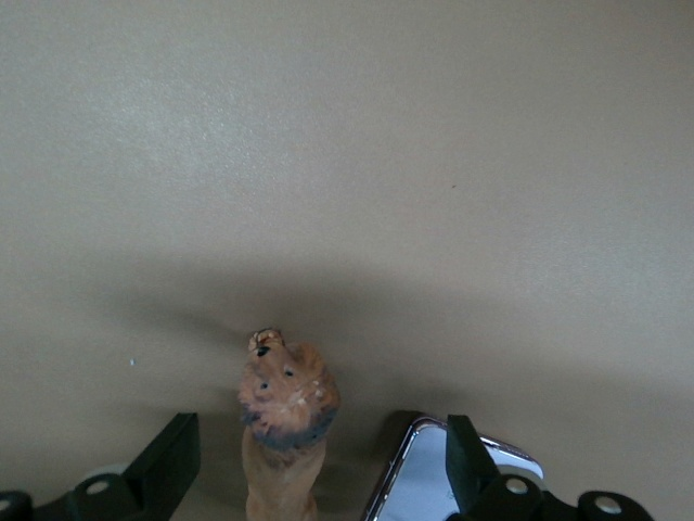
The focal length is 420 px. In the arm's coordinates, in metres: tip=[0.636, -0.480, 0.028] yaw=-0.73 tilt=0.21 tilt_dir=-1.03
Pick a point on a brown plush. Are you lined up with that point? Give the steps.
Brown plush: pixel (287, 395)
Spot straight below the gripper: (324, 424)
Offset right in the image ≈ -0.014 m
Offset up in the image ≈ 0.023 m
Image right, in the arm's axes = (cos(yaw), sin(yaw)) = (cos(-0.73), sin(-0.73)) = (0.745, -0.667)
Image up, in the arm's axes = (-sin(yaw), cos(yaw)) = (0.667, 0.745)
Move = offset right × image right + offset up × image up = -0.014 × (0.745, -0.667) + 0.023 × (0.667, 0.745) = (0.005, 0.026) m
Goal = tip + move = (0.636, -0.480) + (0.005, 0.026) = (0.641, -0.454) m
Distance to move = √(0.005² + 0.026²) = 0.026 m
Lined up (within 0.02 m)? 0.026 ≥ 0.02, so no
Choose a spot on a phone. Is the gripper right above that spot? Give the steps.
Phone: pixel (413, 491)
Spot straight below the gripper: (324, 424)
Offset right in the image ≈ 0.048 m
Offset up in the image ≈ -0.058 m
Image right, in the arm's axes = (cos(yaw), sin(yaw)) = (cos(-0.73), sin(-0.73)) = (0.745, -0.667)
Image up, in the arm's axes = (-sin(yaw), cos(yaw)) = (0.667, 0.745)
Move = offset right × image right + offset up × image up = 0.048 × (0.745, -0.667) + (-0.058) × (0.667, 0.745) = (-0.003, -0.075) m
Goal = tip + move = (0.636, -0.480) + (-0.003, -0.075) = (0.633, -0.555) m
Distance to move = √((-0.003)² + (-0.075)²) = 0.075 m
Lined up (within 0.02 m)? 0.075 ≥ 0.02, so no
